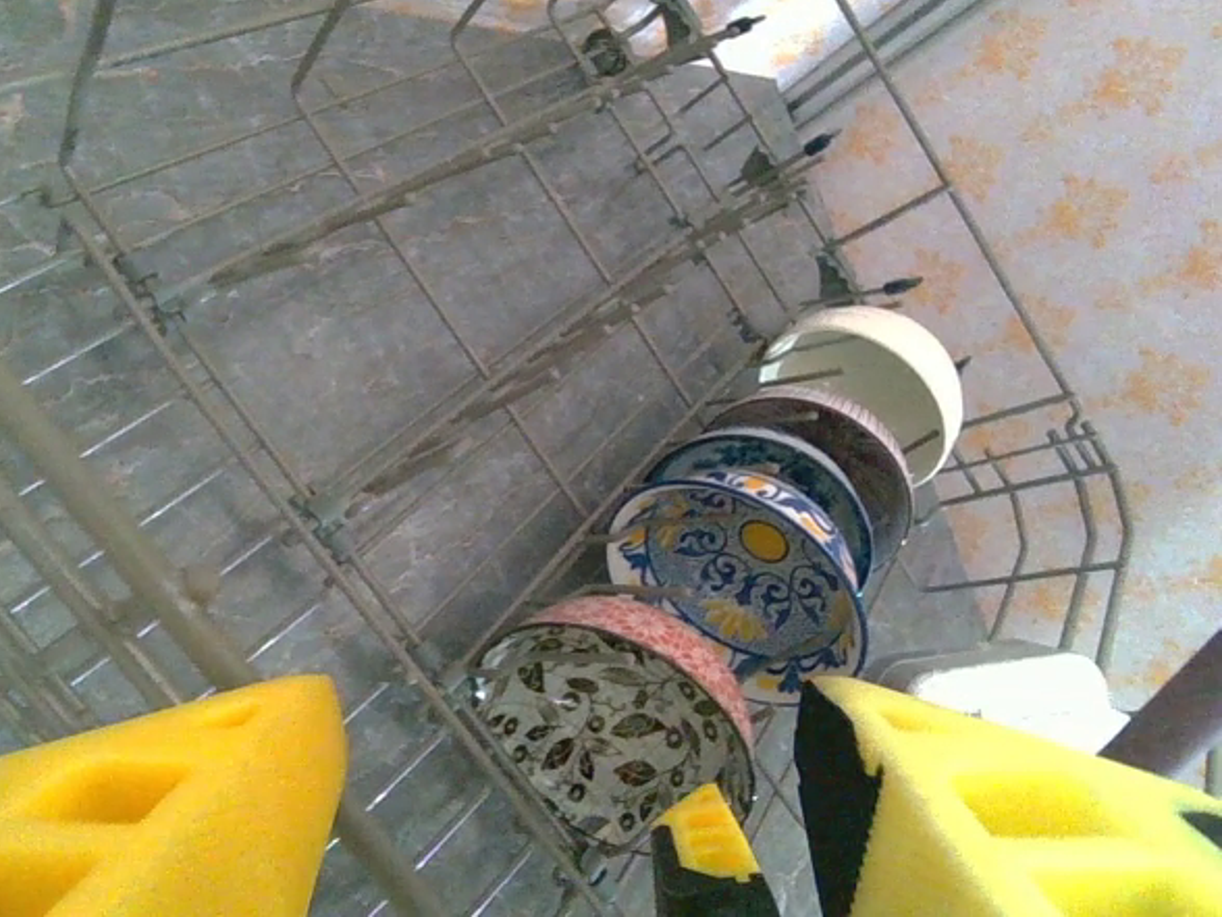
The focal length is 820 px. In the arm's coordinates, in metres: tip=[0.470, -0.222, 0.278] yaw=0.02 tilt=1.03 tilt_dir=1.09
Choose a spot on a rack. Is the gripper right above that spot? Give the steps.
Rack: at (314, 375)
Spot straight below the gripper: (112, 753)
Gap right in the picture ≈ 0.055 m
Gap up in the picture ≈ 0.162 m
Picture right, in the arm's axes = (cos(yaw), sin(yaw)) = (cos(0.02), sin(0.02)) = (1.000, 0.020)
Picture up, in the arm's axes = (-sin(yaw), cos(yaw)) = (-0.020, 1.000)
Move = gap right * picture right + gap up * picture up = 0.055 * (1.000, 0.020) + 0.162 * (-0.020, 1.000) = (0.052, 0.163) m
New position = tip + move = (0.470, -0.222) + (0.052, 0.163) = (0.522, -0.059) m
Distance to move = sqrt(0.052^2 + 0.163^2) = 0.171 m
Lined up (within 0.02 m)? 0.171 >= 0.02, so no
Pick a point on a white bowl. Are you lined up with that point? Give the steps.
White bowl: at (892, 367)
Spot straight below the gripper: (112, 753)
Gap right in the picture ≈ 0.317 m
Gap up in the picture ≈ 0.188 m
Picture right, in the arm's axes = (cos(yaw), sin(yaw)) = (cos(0.02), sin(0.02)) = (1.000, 0.020)
Picture up, in the arm's axes = (-sin(yaw), cos(yaw)) = (-0.020, 1.000)
Move = gap right * picture right + gap up * picture up = 0.317 * (1.000, 0.020) + 0.188 * (-0.020, 1.000) = (0.313, 0.194) m
New position = tip + move = (0.470, -0.222) + (0.313, 0.194) = (0.783, -0.028) m
Distance to move = sqrt(0.313^2 + 0.194^2) = 0.368 m
Lined up (within 0.02 m)? 0.368 >= 0.02, so no
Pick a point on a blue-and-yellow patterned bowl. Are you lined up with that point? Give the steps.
Blue-and-yellow patterned bowl: at (757, 568)
Spot straight below the gripper: (112, 753)
Gap right in the picture ≈ 0.257 m
Gap up in the picture ≈ 0.083 m
Picture right, in the arm's axes = (cos(yaw), sin(yaw)) = (cos(0.02), sin(0.02)) = (1.000, 0.020)
Picture up, in the arm's axes = (-sin(yaw), cos(yaw)) = (-0.020, 1.000)
Move = gap right * picture right + gap up * picture up = 0.257 * (1.000, 0.020) + 0.083 * (-0.020, 1.000) = (0.255, 0.088) m
New position = tip + move = (0.470, -0.222) + (0.255, 0.088) = (0.725, -0.134) m
Distance to move = sqrt(0.255^2 + 0.088^2) = 0.270 m
Lined up (within 0.02 m)? 0.270 >= 0.02, so no
